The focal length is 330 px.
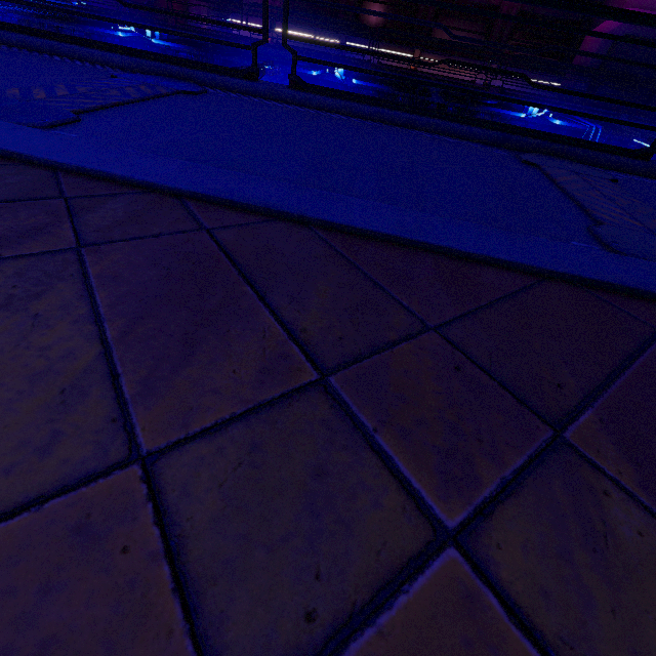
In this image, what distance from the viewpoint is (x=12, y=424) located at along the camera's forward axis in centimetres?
67

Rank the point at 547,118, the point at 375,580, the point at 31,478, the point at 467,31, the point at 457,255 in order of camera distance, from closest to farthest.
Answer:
the point at 375,580
the point at 31,478
the point at 457,255
the point at 547,118
the point at 467,31

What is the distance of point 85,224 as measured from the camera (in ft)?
4.12

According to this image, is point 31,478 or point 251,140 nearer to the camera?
point 31,478

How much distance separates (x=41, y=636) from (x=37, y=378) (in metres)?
0.50

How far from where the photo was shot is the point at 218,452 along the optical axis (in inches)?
27.0

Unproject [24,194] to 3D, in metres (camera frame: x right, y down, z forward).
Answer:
(-1.26, -0.56, 1.36)

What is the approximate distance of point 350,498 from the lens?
654mm

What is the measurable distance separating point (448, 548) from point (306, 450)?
1.06ft

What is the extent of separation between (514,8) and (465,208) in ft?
91.3

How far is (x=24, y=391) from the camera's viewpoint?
0.72 m

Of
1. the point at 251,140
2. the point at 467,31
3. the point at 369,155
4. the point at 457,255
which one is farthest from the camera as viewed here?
the point at 467,31

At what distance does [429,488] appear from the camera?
69 cm

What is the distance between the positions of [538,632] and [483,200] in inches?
104

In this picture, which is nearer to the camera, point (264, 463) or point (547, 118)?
point (264, 463)

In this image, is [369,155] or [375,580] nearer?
[375,580]

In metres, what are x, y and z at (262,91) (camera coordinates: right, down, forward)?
(-0.87, -3.17, 4.41)

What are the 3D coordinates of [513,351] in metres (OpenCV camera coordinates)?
(0.60, 0.08, 1.07)

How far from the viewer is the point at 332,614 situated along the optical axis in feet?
1.71

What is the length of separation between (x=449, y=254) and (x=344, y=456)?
1.14 metres

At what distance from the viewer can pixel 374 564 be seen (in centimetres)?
58

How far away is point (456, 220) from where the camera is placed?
5.72ft

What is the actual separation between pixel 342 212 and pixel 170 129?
2.08 m
